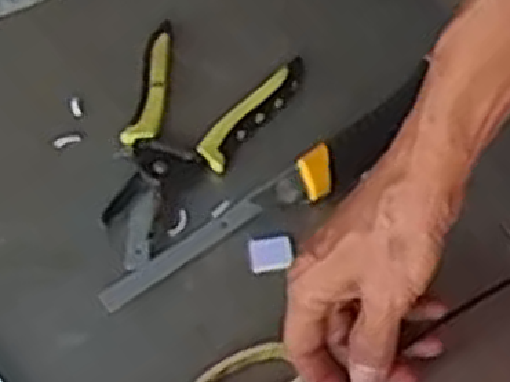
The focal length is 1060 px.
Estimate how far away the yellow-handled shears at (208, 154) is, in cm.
68.4
